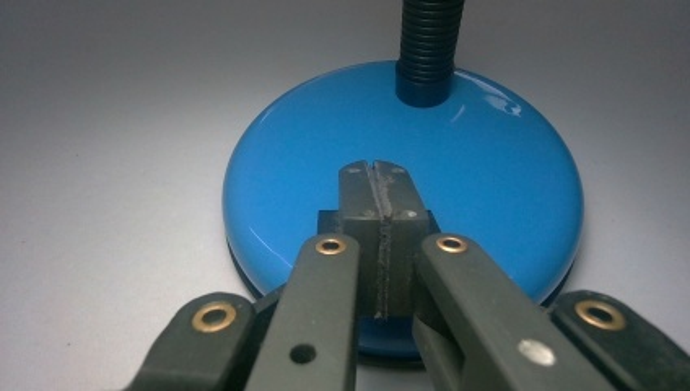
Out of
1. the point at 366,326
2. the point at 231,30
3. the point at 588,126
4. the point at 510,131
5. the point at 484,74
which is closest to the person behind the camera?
the point at 366,326

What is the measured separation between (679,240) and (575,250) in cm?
5.4

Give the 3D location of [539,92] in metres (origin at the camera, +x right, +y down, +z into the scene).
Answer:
(0.107, -0.057, 0.193)

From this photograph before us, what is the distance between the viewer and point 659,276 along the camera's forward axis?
127 mm

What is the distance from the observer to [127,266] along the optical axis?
14.1cm

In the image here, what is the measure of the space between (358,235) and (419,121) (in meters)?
0.081

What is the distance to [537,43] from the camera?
0.731 ft

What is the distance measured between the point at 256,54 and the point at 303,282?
210mm

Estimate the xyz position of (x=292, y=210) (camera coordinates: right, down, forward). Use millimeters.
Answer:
(-18, 6, 124)

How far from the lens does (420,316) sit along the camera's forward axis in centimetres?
7.7

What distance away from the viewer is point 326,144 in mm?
142

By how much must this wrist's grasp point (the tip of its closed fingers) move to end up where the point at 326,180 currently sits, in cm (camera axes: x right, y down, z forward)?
(-1.6, -1.2, 1.9)

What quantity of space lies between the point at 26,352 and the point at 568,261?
0.187 meters

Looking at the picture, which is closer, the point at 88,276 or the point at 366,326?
the point at 366,326

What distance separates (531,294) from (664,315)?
52mm

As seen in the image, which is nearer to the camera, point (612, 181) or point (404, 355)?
point (404, 355)

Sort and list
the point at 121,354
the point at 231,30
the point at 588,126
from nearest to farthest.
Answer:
1. the point at 121,354
2. the point at 588,126
3. the point at 231,30

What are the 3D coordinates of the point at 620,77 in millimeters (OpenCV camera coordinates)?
(156, -66, 198)

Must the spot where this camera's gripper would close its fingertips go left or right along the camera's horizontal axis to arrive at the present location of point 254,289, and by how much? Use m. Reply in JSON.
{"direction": "left", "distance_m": 0.042}

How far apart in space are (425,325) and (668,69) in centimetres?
23.0

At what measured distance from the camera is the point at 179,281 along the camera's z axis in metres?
0.136

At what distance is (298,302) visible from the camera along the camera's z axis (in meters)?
0.058

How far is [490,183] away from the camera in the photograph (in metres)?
0.126

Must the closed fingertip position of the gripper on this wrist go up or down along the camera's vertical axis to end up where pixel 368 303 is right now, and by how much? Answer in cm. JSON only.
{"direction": "down", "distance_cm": 1.9}

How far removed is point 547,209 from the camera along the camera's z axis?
12.0cm

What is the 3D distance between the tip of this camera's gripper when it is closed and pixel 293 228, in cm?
2.7
